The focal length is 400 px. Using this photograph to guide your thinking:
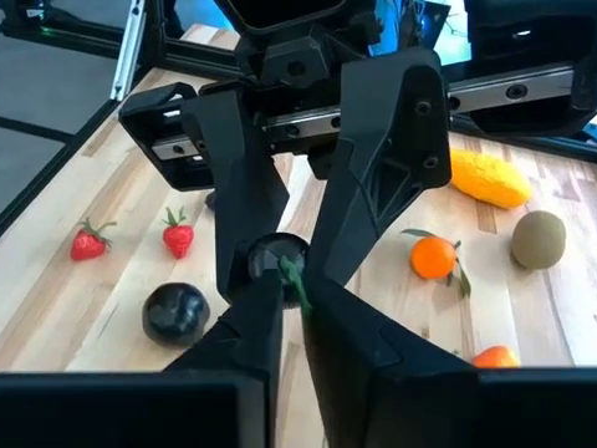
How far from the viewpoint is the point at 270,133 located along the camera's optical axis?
174 mm

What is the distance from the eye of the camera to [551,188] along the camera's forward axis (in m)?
0.593

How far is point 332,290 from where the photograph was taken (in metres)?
0.091

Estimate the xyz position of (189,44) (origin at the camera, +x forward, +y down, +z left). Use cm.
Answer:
(68.3, -31.1, 18.8)

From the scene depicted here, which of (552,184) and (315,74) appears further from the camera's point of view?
(552,184)

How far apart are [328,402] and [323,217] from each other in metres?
0.054

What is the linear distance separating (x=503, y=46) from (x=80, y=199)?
0.444 m

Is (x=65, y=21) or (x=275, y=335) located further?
(x=65, y=21)

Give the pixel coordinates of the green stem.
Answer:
(295,276)

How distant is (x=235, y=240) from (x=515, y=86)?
103 mm

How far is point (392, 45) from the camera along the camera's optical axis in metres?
0.183

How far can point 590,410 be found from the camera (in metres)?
0.039

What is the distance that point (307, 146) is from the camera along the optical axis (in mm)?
184

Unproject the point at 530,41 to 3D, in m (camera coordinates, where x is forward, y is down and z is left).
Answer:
(0.134, -0.057, -0.073)

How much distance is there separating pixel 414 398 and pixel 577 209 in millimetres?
631

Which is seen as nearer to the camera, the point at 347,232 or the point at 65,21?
the point at 347,232

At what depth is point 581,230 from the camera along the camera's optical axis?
543mm

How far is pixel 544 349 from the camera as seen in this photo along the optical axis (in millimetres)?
419
